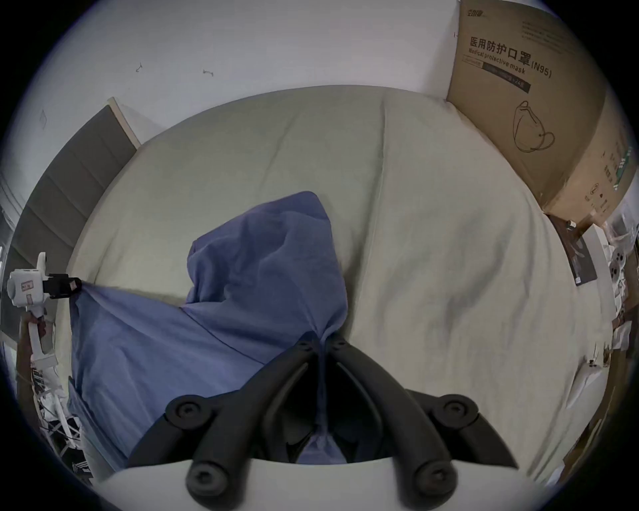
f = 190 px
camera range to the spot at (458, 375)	11 cm
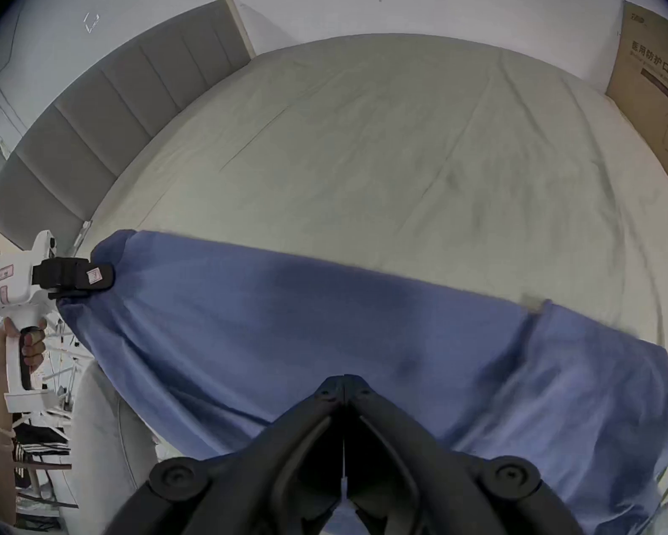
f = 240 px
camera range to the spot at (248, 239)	22 cm
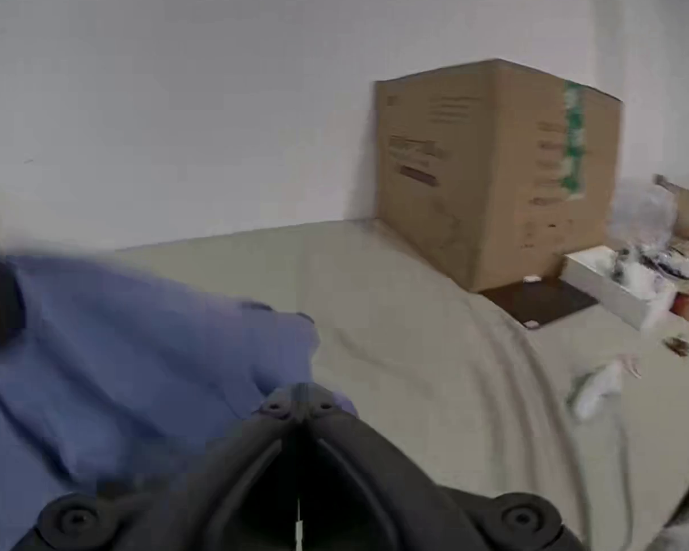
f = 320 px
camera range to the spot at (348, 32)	88 cm
